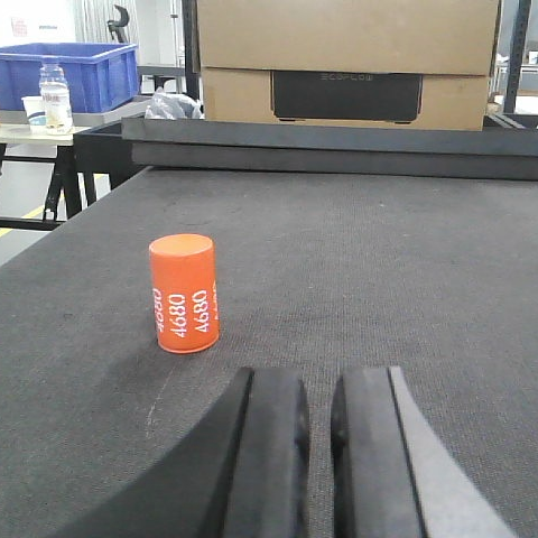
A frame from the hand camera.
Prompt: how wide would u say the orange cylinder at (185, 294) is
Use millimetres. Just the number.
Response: 44

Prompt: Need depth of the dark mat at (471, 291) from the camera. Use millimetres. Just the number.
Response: 522

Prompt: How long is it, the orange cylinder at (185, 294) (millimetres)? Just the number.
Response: 90

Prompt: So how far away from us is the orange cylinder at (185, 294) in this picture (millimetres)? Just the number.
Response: 396

